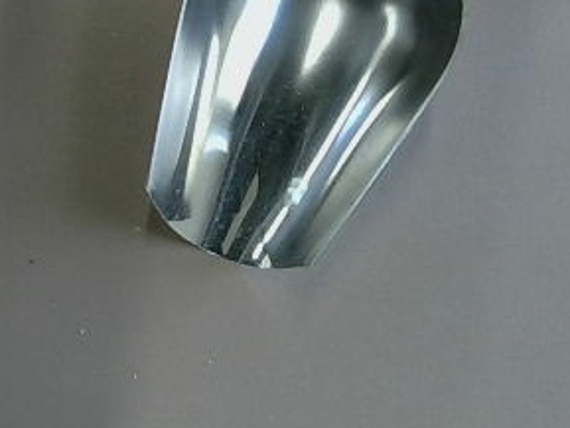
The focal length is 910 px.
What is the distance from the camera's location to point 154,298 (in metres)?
0.36

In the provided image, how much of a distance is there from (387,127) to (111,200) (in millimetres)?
111

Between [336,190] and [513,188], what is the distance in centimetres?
7.2

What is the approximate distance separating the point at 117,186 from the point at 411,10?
131 millimetres

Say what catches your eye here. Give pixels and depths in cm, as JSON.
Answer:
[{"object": "metal scoop", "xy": [300, 91], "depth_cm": 35.0}]

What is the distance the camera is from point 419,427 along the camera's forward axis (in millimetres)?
366

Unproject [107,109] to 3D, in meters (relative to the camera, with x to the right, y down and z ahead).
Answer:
(-0.071, -0.042, 0.357)

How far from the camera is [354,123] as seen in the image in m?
0.35

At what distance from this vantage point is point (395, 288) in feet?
1.20

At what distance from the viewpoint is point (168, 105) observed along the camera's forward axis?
0.34 metres

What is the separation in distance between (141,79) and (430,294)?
14.2cm

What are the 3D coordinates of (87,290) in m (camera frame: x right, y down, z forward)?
(-0.077, 0.030, 0.354)

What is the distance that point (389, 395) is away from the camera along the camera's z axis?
0.36m

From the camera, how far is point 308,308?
363 mm

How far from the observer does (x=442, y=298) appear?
0.37 metres

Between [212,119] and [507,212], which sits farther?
[507,212]
